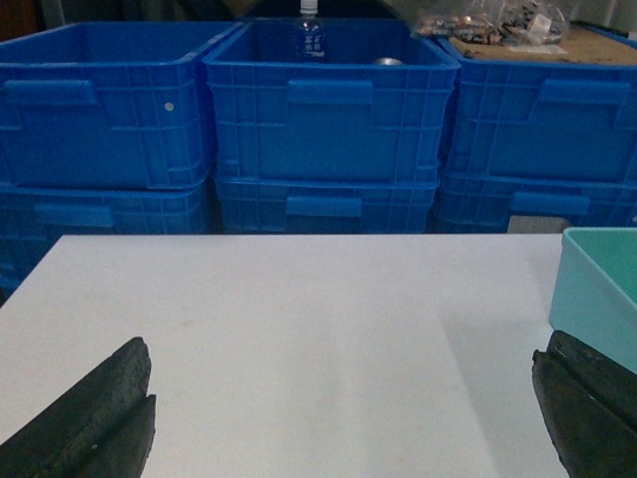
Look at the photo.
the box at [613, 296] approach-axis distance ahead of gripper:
21.0 centimeters.
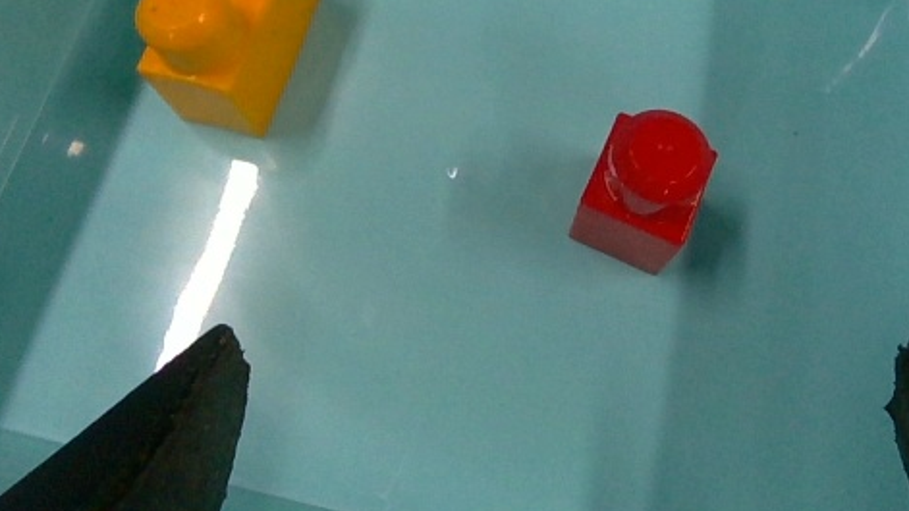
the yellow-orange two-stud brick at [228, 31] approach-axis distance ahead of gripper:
13.0 centimeters.
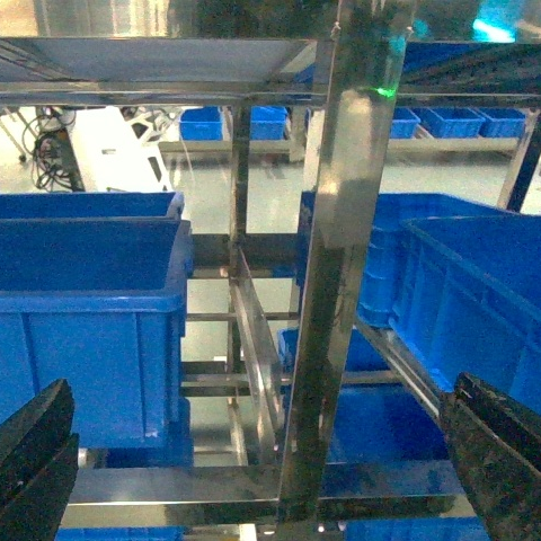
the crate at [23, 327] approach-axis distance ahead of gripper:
24.9 centimeters.
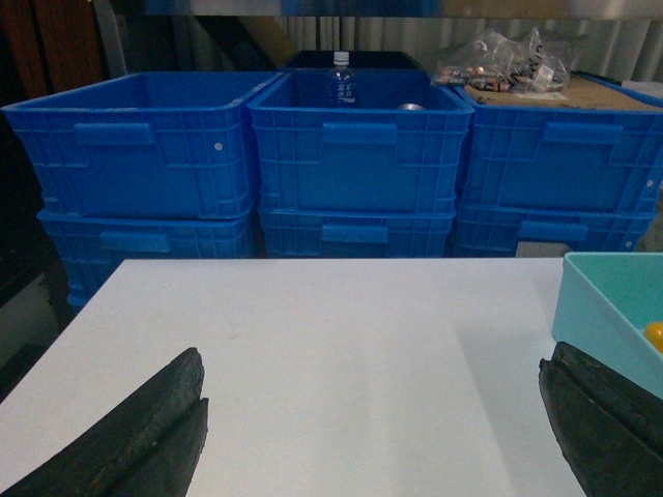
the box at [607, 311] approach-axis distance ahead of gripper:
21.2 centimeters.
